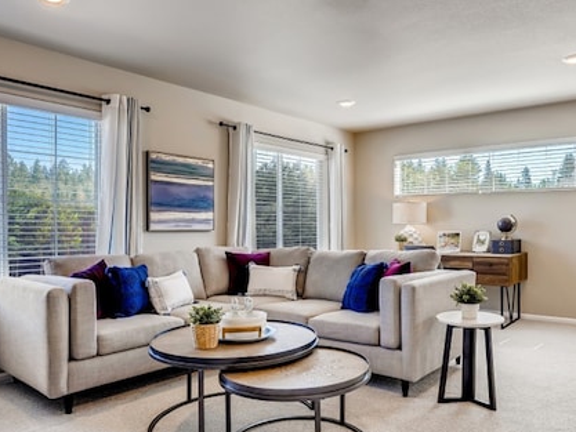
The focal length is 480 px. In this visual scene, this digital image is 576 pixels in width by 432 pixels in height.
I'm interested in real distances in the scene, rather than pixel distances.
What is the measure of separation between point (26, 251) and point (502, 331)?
422 cm

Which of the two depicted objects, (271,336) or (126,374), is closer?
(271,336)

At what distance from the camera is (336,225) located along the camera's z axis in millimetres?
6377

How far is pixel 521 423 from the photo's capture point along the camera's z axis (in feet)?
8.10

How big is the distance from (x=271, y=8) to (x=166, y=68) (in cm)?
157

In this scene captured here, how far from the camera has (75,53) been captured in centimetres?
400

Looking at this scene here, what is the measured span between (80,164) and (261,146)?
79.9 inches

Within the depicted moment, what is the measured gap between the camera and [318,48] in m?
3.66

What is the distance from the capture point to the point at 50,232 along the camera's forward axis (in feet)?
13.1

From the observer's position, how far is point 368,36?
3.37 metres

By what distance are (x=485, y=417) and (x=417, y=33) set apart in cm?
251

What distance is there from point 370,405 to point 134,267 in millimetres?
2078

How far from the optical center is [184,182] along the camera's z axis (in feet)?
15.8

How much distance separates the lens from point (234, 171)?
16.8 ft

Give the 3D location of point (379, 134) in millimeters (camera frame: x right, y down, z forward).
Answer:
(1282, -1139, 6667)

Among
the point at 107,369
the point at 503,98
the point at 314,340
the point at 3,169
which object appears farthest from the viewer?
the point at 503,98

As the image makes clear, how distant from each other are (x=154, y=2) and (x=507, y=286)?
13.5 ft

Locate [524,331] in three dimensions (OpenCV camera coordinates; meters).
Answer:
(2.36, 1.16, 4.57)

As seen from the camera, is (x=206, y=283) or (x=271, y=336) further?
(x=206, y=283)

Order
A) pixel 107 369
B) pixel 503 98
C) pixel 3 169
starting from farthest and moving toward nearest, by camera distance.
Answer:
pixel 503 98, pixel 3 169, pixel 107 369

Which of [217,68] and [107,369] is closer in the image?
[107,369]

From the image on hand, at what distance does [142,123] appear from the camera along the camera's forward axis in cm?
454

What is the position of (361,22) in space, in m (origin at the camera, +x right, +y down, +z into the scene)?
(0.48, -1.26, 3.14)
